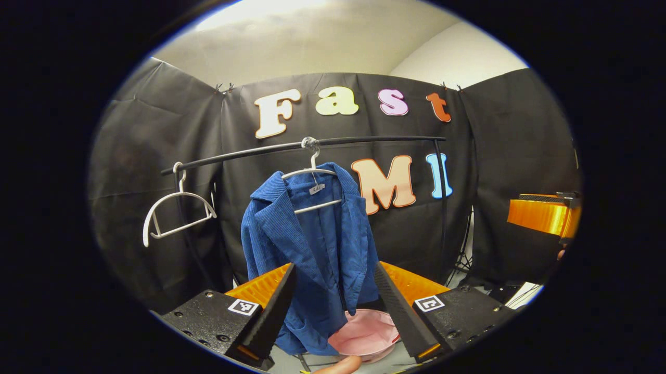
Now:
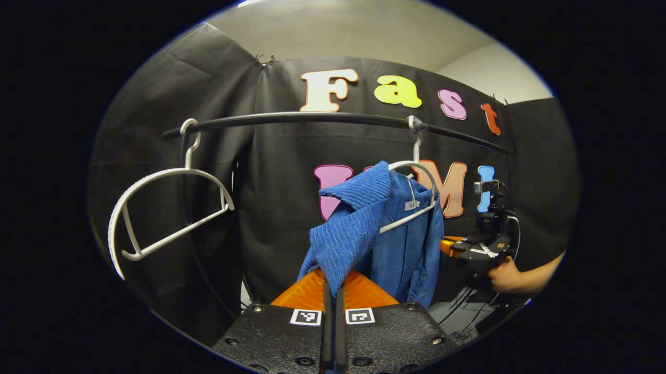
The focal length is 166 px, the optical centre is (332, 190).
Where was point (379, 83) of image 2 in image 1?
[319, 97]
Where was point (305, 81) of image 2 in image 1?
[257, 106]
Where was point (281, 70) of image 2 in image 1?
[238, 98]
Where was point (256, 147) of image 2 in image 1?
[226, 169]
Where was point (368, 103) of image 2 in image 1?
[311, 118]
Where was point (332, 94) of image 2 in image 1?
[279, 116]
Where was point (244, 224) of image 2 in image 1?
[227, 232]
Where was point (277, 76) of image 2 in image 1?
[235, 104]
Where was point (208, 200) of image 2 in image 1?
[197, 214]
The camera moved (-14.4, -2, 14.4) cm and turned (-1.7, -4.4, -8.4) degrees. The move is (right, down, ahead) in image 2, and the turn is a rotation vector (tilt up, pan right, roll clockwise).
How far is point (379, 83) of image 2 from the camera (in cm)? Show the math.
Match in image 1: (319, 97)
Lens distortion: too large to triangulate
Estimated depth: about 60.4 cm
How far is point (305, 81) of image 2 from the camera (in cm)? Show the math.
Match in image 1: (257, 106)
Lens distortion: too large to triangulate
Estimated depth: about 62.0 cm
